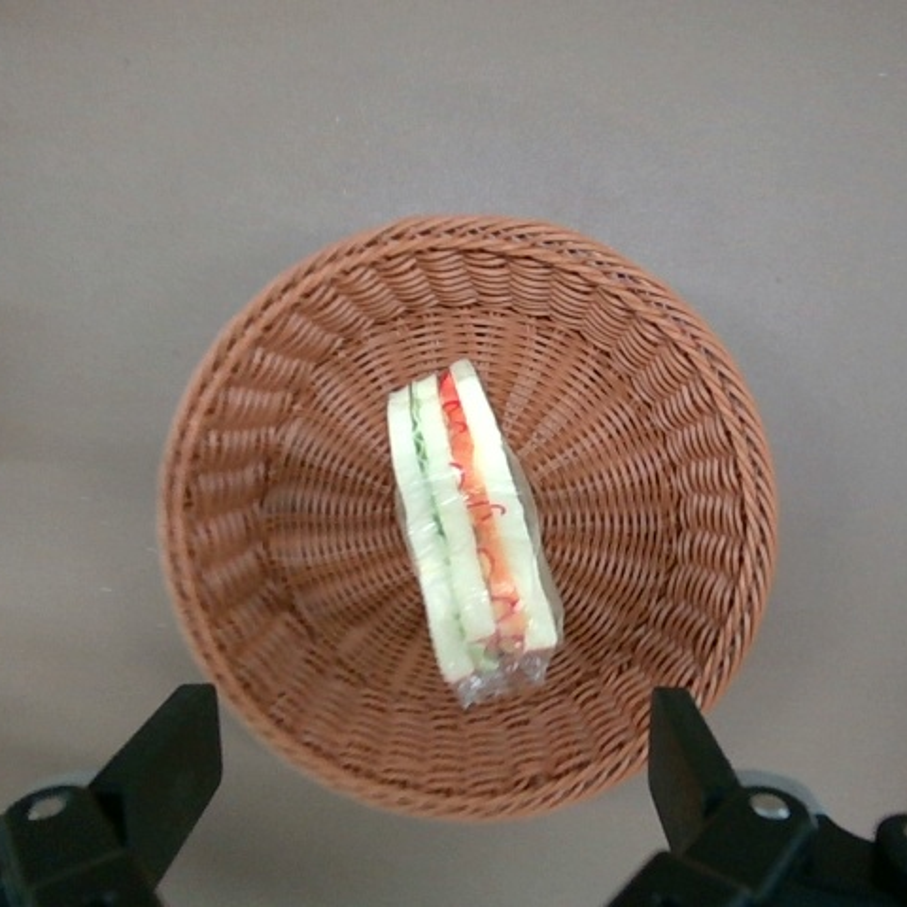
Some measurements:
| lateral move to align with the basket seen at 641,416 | right 0.09 m |
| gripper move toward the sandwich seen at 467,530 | right 0.00 m / up 0.00 m / forward 0.14 m |
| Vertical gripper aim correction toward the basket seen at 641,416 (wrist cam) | up |
